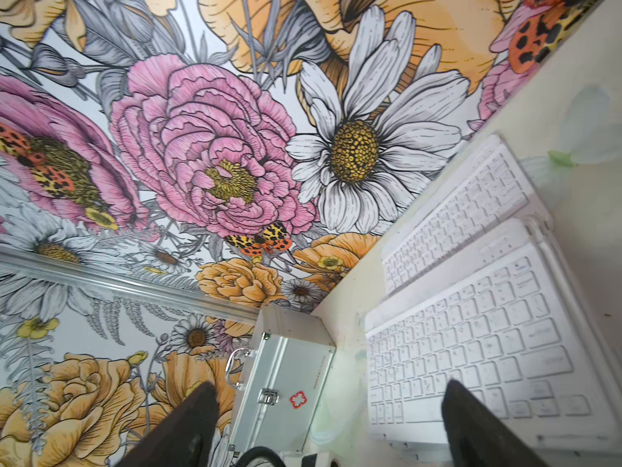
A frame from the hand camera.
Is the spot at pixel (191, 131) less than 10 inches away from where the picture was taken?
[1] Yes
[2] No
2
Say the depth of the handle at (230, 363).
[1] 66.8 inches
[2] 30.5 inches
2
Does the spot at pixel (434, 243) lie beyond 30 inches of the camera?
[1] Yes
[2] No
2
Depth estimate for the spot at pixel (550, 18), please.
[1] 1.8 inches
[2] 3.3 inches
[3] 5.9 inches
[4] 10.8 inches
4
